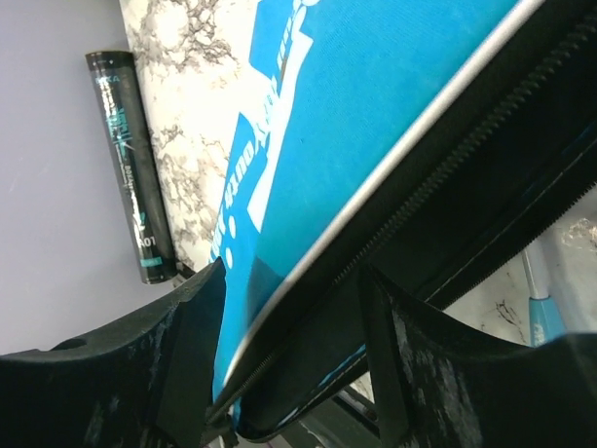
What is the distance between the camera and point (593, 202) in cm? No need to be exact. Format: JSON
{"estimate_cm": 15}
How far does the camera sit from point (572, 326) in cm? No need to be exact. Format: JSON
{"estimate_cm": 17}
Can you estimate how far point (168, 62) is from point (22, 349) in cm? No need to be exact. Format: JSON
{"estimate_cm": 54}
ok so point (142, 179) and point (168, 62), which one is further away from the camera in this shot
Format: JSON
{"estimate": "point (142, 179)"}
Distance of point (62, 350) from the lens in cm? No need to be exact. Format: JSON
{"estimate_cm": 7}
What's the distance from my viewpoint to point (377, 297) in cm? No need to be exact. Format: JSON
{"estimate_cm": 11}
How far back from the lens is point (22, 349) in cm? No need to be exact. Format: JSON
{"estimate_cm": 65}
